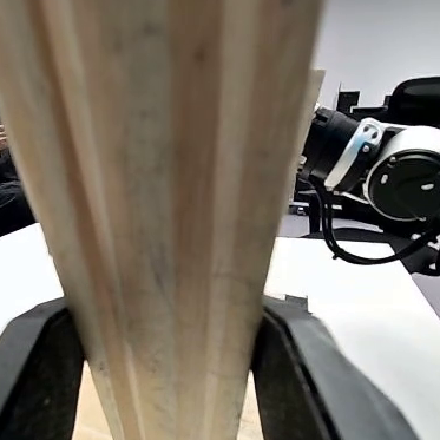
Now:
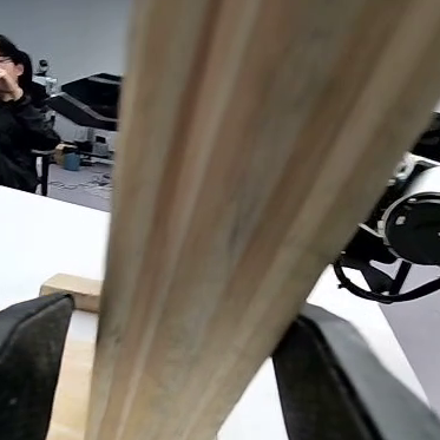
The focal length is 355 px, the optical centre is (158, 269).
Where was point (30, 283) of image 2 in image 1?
hidden
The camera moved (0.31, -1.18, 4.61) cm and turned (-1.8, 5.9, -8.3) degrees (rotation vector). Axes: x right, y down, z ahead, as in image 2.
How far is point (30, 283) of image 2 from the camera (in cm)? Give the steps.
Same point in image 1: hidden, so can't triangulate
Estimated depth ≈ 40.3 cm
